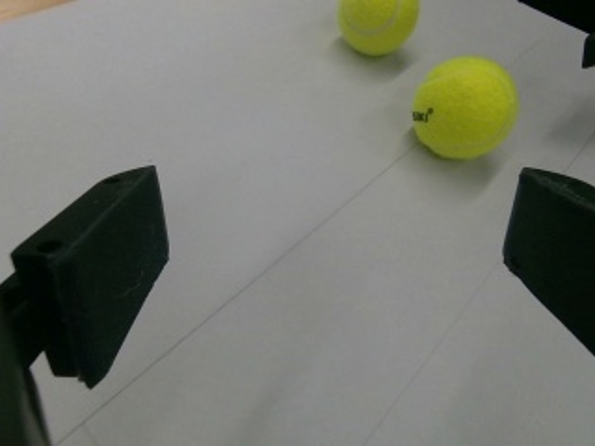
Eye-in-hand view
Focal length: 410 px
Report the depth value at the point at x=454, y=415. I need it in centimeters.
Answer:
approximately 18.6 cm
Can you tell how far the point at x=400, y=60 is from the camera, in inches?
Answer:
approximately 13.9 in
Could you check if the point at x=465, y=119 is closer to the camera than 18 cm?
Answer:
no
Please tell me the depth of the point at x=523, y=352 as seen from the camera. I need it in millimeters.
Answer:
approximately 209 mm
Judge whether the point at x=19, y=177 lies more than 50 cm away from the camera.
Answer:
no
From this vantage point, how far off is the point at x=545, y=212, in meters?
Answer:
approximately 0.082 m
